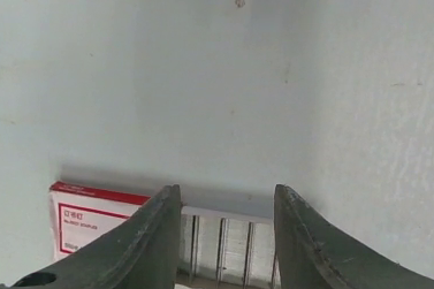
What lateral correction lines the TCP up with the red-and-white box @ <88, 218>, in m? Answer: left: 0.068 m
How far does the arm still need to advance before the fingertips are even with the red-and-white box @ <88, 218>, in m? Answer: 0.030 m
